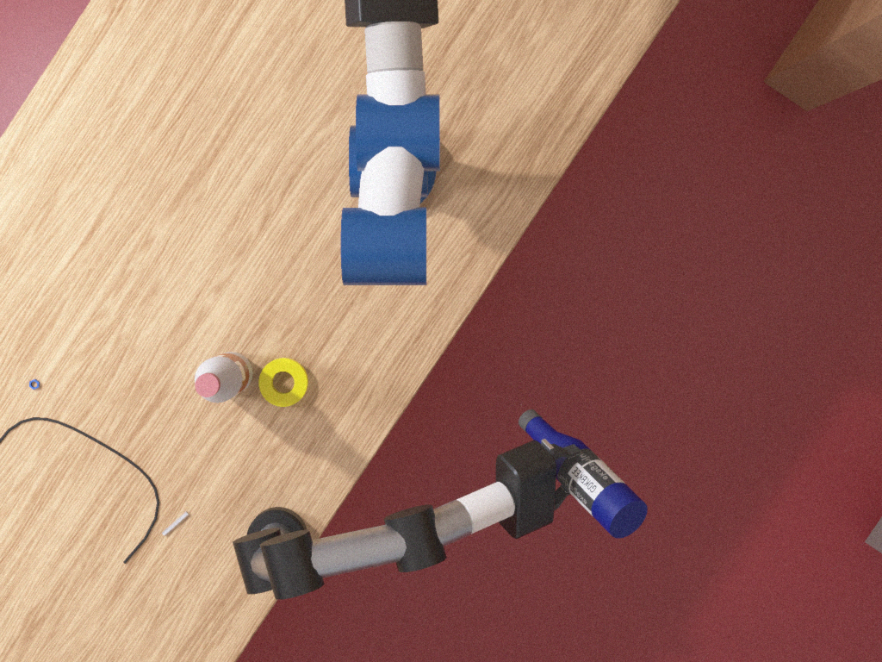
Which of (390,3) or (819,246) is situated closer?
(390,3)

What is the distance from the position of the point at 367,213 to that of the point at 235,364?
37.1cm

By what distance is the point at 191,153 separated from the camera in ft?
7.17

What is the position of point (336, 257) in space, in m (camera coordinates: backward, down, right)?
(-2.191, -0.103, -0.147)

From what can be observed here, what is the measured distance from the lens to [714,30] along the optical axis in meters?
2.82

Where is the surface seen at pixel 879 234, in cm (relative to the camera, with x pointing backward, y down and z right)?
(-283.4, -17.6, 79.6)

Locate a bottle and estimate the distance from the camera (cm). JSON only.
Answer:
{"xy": [591, 481], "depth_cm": 201.7}

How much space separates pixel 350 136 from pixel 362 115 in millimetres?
138

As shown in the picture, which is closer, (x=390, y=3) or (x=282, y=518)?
(x=390, y=3)

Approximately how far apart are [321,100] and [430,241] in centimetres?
24.9

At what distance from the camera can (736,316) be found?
9.317 ft

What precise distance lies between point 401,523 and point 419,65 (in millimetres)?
561

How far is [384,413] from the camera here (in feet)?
7.22

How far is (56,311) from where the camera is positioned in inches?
86.40

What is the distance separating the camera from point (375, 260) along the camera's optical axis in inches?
70.68

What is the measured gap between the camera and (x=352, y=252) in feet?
5.88

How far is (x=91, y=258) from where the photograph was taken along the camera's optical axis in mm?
2192

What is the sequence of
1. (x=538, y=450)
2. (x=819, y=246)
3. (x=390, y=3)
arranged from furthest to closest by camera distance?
(x=819, y=246) > (x=538, y=450) > (x=390, y=3)
